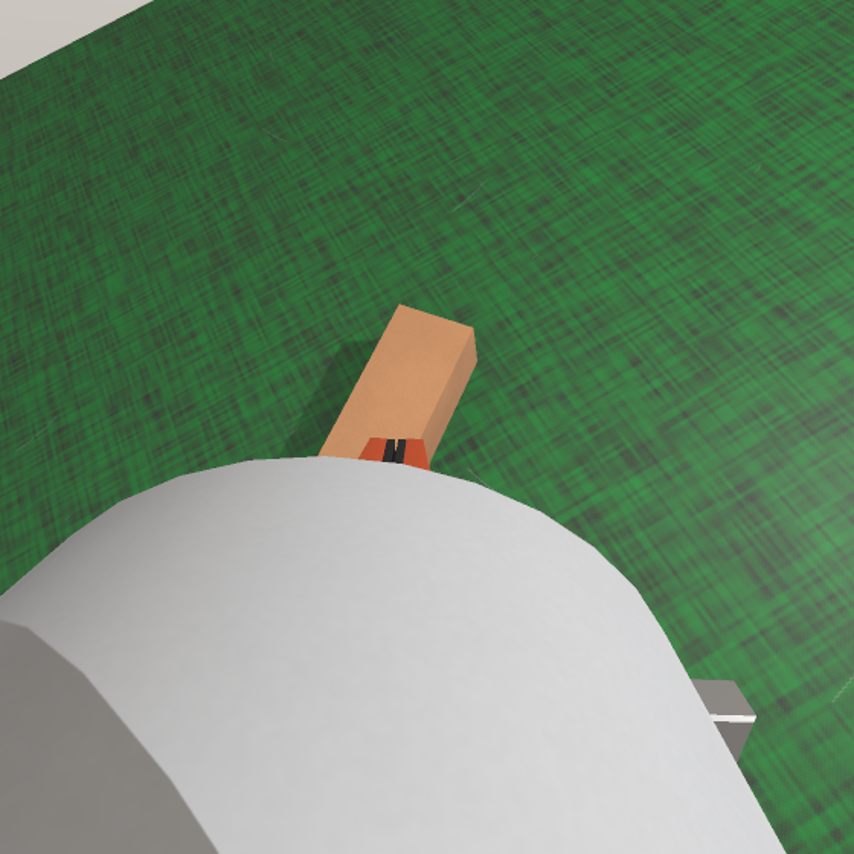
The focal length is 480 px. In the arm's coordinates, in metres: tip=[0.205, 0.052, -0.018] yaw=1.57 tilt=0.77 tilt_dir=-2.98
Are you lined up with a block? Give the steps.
Block: pixel (406, 385)
Spot straight below the gripper: (435, 507)
Offset right in the image ≈ -0.009 m
Offset up in the image ≈ 0.046 m
Image right, in the arm's axes = (cos(yaw), sin(yaw)) = (cos(1.57), sin(1.57)) = (0.001, 1.000)
Image up, in the arm's axes = (-sin(yaw), cos(yaw)) = (-1.000, 0.001)
Move = offset right × image right + offset up × image up = -0.009 × (0.001, 1.000) + 0.046 × (-1.000, 0.001) = (-0.046, -0.009) m
Target = tip + move = (0.205, 0.052) + (-0.046, -0.009) = (0.159, 0.043) m
Distance to move = √((-0.046)² + (-0.009)²) = 0.047 m
Lined up (within 0.02 m)? 0.047 ≥ 0.02, so no
